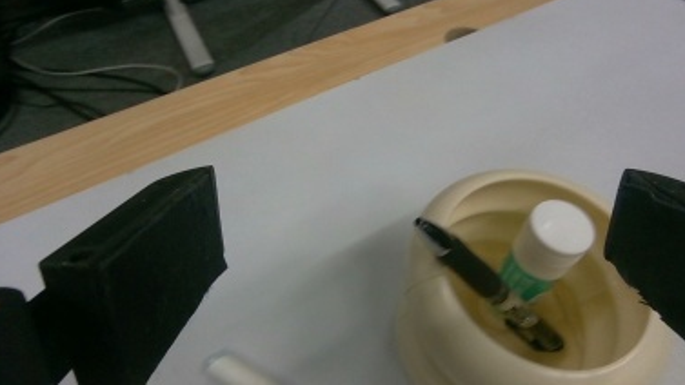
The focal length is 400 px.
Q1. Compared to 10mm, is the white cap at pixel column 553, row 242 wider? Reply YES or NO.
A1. YES.

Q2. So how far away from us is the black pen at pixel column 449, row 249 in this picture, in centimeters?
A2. 13.8

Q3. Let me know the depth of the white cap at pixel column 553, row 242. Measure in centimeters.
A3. 15.4

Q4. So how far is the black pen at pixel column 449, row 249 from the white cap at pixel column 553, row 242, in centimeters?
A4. 4.7

